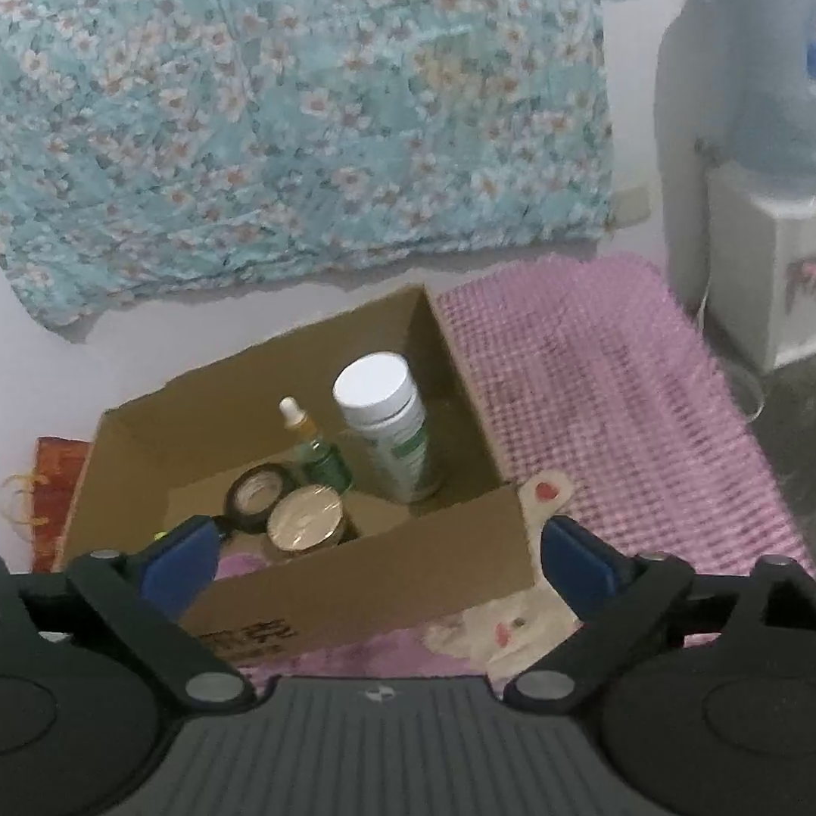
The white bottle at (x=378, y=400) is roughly 4 centimetres across.
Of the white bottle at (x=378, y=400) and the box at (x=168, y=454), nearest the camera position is the white bottle.
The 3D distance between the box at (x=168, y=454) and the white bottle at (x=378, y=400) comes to 25 centimetres.
